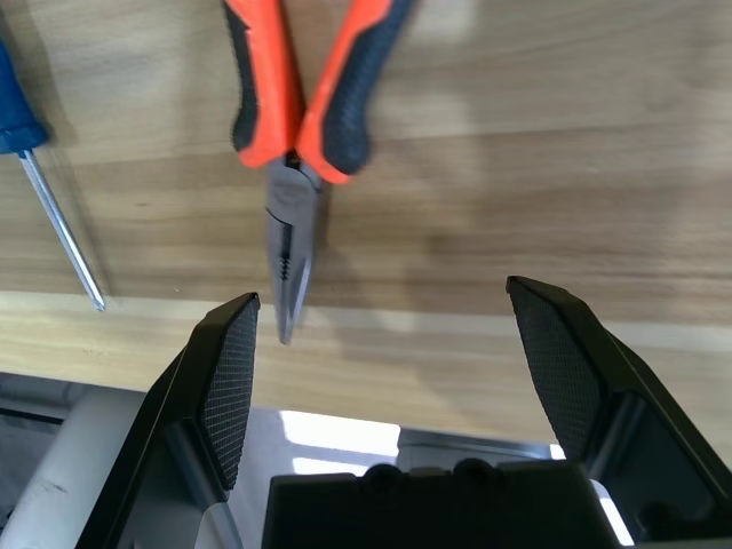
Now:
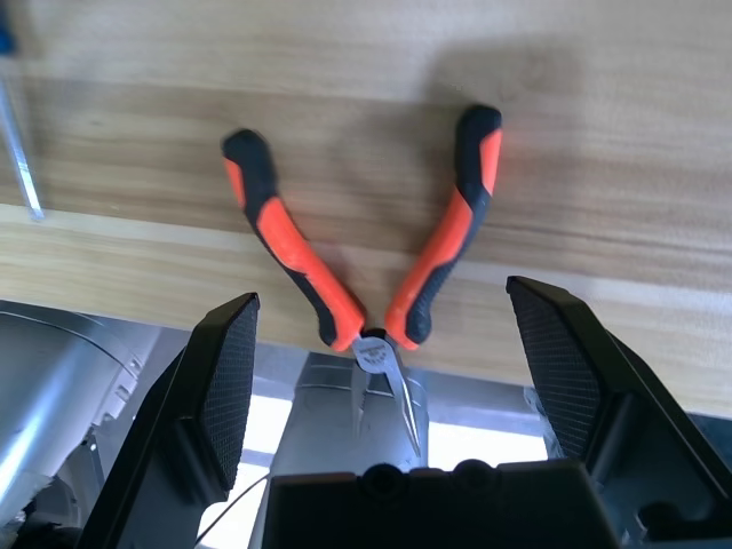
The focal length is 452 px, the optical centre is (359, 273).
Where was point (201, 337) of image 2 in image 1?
on the gripper
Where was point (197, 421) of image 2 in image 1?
on the gripper
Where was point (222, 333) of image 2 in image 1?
on the gripper
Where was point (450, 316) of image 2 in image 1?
hidden
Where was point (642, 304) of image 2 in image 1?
out of view
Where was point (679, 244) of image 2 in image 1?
out of view
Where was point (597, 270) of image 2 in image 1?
out of view
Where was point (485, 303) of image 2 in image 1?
hidden
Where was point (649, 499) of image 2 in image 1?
on the gripper
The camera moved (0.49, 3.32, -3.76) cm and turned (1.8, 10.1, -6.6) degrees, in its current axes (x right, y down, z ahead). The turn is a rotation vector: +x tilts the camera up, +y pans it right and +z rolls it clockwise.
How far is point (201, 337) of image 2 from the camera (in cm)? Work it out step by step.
Same point in image 1: it moves with the camera, so can't triangulate
Depth by eye ≈ 9.9 cm
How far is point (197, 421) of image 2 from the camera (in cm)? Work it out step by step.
Same point in image 1: it moves with the camera, so can't triangulate
Depth by eye ≈ 7.9 cm
